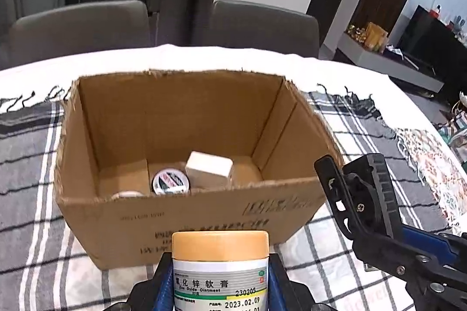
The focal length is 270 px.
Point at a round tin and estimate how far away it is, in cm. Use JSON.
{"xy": [171, 180], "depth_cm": 32.1}
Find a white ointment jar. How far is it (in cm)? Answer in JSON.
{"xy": [220, 291], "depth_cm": 8.8}
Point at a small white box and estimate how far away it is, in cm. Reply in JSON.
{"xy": [210, 170], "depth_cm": 30.7}
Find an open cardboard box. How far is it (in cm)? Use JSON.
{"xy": [180, 224], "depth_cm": 20.4}
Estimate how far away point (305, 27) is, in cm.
67.2
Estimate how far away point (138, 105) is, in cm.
26.5
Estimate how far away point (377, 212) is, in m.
0.133
